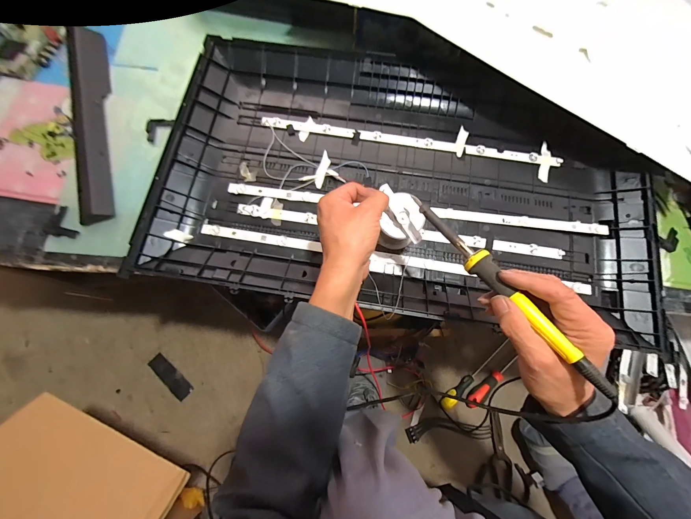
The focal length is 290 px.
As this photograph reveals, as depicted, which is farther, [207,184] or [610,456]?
[207,184]

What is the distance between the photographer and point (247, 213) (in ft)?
1.466

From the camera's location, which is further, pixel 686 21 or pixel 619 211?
pixel 686 21

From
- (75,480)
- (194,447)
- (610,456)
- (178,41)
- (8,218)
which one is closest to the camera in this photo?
(610,456)

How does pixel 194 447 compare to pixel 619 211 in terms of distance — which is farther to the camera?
pixel 194 447

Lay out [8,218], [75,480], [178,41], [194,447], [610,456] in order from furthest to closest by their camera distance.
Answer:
[194,447] → [178,41] → [8,218] → [75,480] → [610,456]

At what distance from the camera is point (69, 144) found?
46.5 cm

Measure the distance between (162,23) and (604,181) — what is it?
822 mm

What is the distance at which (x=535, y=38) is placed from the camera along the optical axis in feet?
1.489

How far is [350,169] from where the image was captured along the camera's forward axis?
0.468 m

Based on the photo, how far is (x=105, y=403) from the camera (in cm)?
61.4

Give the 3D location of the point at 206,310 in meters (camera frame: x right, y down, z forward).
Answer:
(-0.319, 0.116, 0.667)

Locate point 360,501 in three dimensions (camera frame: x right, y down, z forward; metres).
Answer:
(0.011, 0.183, 0.220)

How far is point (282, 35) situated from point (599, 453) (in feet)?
2.472

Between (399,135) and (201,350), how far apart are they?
60.8 centimetres

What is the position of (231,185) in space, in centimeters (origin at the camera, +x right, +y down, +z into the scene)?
(-18.0, -11.7, 45.7)

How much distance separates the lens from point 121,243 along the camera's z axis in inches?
17.06

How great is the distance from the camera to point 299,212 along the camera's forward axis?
447 millimetres

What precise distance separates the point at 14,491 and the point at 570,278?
28.73 inches

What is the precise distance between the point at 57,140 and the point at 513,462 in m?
1.047

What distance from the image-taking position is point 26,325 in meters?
0.658

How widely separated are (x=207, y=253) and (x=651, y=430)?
864mm

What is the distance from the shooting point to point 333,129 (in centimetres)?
48.5
